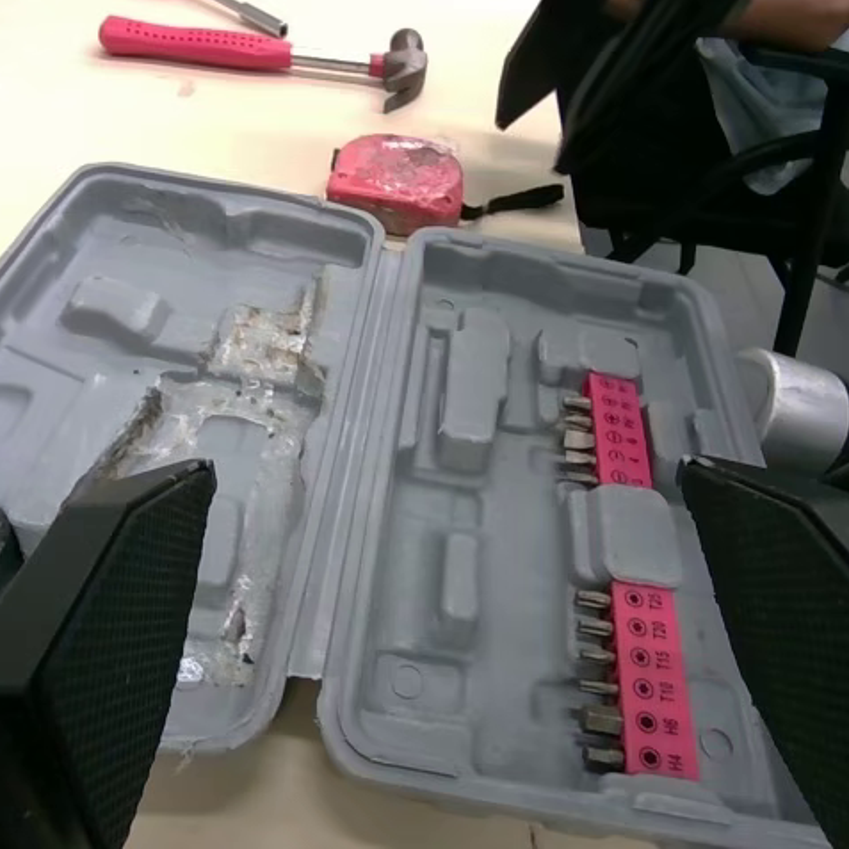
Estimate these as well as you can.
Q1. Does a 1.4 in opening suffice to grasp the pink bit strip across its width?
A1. Yes.

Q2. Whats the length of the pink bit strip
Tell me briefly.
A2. It measures roughly 1.8 in.

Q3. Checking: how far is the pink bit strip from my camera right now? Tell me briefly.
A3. Its depth is about 7.0 in.

